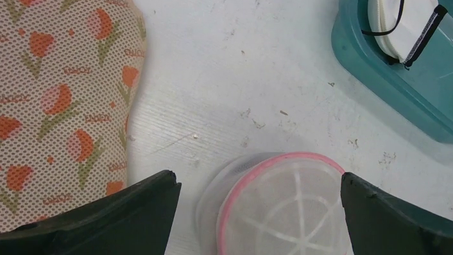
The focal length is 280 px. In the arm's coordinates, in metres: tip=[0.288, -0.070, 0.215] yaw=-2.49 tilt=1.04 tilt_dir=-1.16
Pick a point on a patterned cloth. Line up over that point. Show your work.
Patterned cloth: pixel (71, 31)
Where the gripper would land: (200, 175)
Error right in the image ≈ -0.132 m
Error up in the image ≈ 0.133 m
Image right, in the arm's axes = (cos(yaw), sin(yaw)) = (cos(-2.49), sin(-2.49)) = (-0.795, -0.606)
Image up, in the arm's axes = (-sin(yaw), cos(yaw)) = (0.606, -0.795)
Move = error right · image right + error up · image up = -0.132 · (-0.795, -0.606) + 0.133 · (0.606, -0.795) = (0.186, -0.026) m
Goal = tip + move = (0.288, -0.070) + (0.186, -0.026) = (0.474, -0.096) m
Distance to move = √(0.186² + (-0.026)²) = 0.188 m
Lined up already (within 0.02 m)? 0.188 ≥ 0.02, so no
